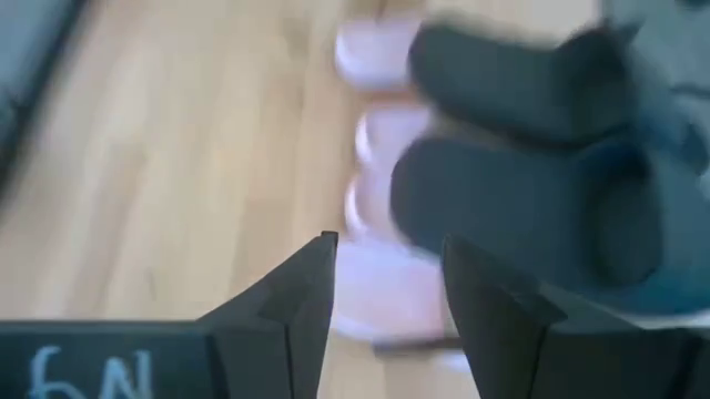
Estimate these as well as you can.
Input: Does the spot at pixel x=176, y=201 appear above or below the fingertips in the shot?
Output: above
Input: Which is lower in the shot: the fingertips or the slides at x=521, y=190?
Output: the fingertips
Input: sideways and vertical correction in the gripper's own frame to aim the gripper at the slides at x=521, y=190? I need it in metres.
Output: 0.101 meters to the right and 0.024 meters down
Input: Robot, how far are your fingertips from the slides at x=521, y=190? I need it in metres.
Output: about 0.169 meters
